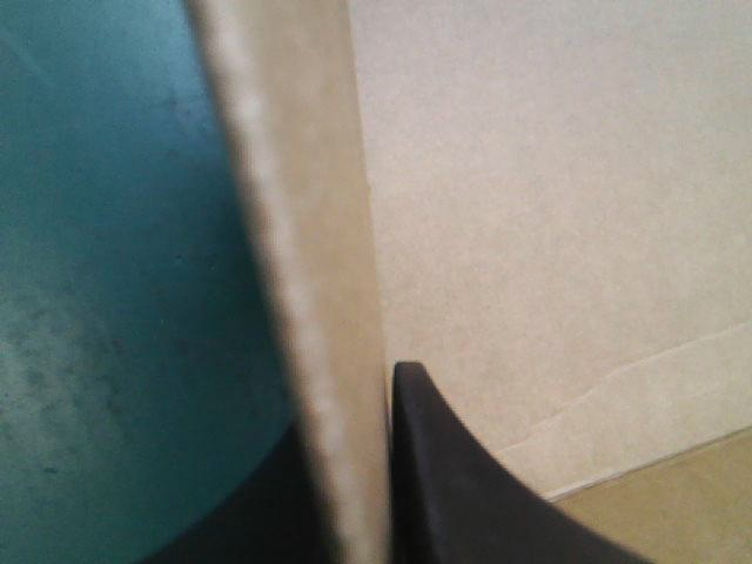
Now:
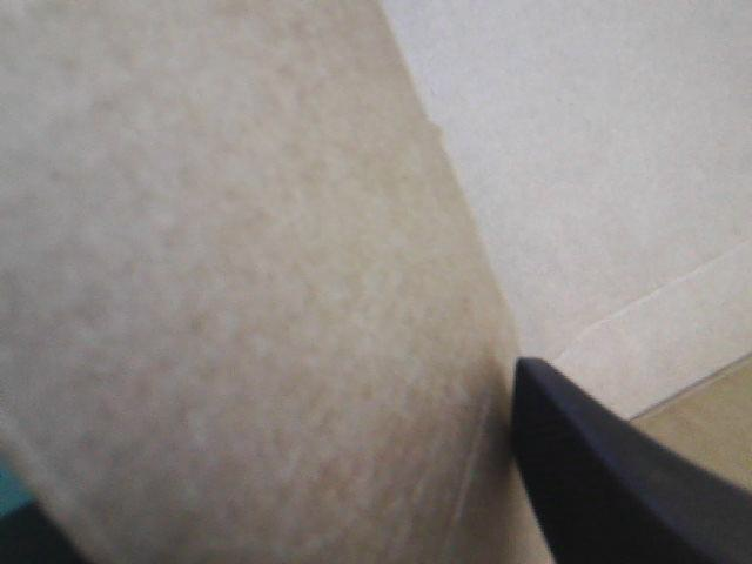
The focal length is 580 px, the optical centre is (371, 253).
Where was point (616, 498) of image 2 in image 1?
on the gripper
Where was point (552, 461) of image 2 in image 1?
on the gripper
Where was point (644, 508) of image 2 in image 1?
on the gripper
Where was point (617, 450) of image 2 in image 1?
on the gripper
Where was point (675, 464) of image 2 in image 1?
on the gripper
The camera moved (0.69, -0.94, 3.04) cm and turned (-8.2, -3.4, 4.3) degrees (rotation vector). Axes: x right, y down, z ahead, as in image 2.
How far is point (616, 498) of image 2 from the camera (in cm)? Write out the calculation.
Same point in image 1: it moves with the camera, so can't triangulate
Depth ~ 7.5 cm
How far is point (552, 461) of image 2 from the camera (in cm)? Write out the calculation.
Same point in image 1: it moves with the camera, so can't triangulate
Depth ~ 9.8 cm
